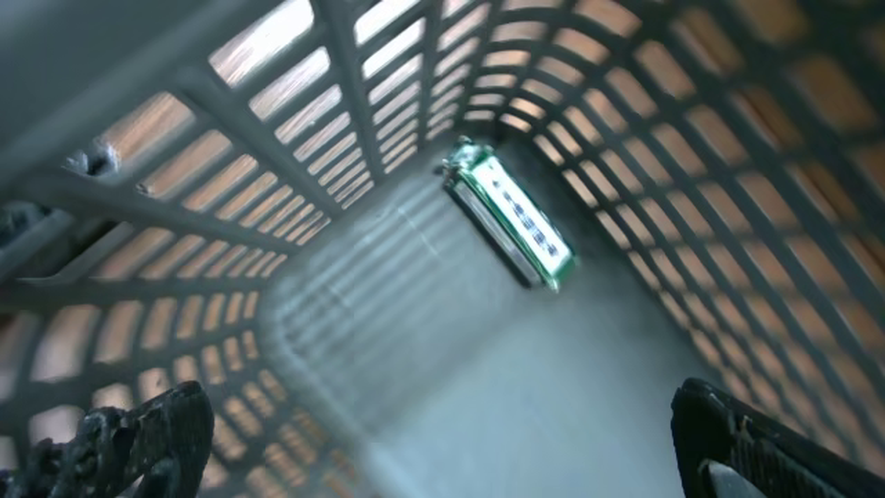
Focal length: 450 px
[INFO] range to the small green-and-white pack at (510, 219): 286 mm
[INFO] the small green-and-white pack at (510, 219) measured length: 110 mm
